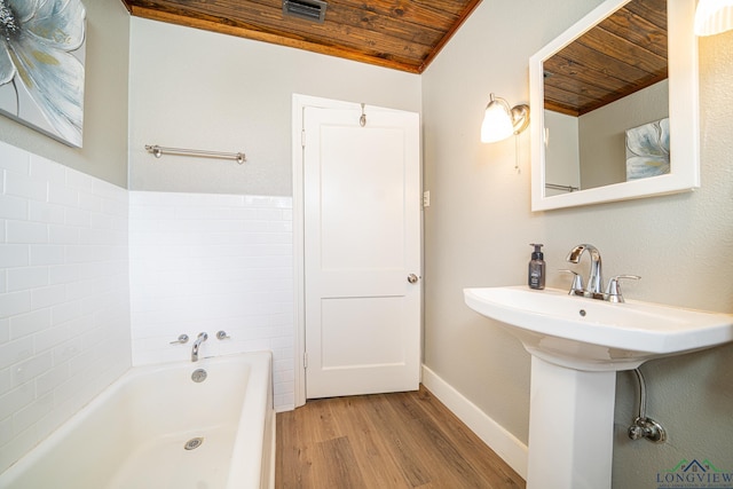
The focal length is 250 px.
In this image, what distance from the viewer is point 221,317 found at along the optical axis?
61.3 inches

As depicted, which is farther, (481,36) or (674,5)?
(481,36)

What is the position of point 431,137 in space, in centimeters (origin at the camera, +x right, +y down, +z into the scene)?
(48, -79, 188)

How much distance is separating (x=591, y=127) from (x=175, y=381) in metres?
2.25

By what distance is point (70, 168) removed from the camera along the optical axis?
1.03 metres

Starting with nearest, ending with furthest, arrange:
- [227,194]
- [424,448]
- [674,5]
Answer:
1. [674,5]
2. [424,448]
3. [227,194]

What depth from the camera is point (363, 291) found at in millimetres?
1753

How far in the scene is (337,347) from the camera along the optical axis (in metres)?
1.74

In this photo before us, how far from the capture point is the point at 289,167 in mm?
1672

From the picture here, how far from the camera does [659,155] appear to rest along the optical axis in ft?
2.44

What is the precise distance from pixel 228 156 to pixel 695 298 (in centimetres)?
205

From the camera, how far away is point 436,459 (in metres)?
1.24

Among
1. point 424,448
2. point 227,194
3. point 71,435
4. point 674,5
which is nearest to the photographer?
point 674,5

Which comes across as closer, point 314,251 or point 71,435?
point 71,435

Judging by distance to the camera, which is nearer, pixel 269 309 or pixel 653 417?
pixel 653 417

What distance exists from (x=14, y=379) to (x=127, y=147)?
1.20m

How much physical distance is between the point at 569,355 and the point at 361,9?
6.34 ft

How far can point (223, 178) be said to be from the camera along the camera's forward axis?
62.0 inches

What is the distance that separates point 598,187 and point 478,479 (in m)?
1.31

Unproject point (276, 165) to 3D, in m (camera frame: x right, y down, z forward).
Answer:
(-0.58, -0.51, 1.66)

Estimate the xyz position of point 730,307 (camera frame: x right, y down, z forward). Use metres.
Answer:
(0.92, 0.16, 0.64)

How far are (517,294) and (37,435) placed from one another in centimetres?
177

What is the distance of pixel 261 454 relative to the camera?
798 millimetres
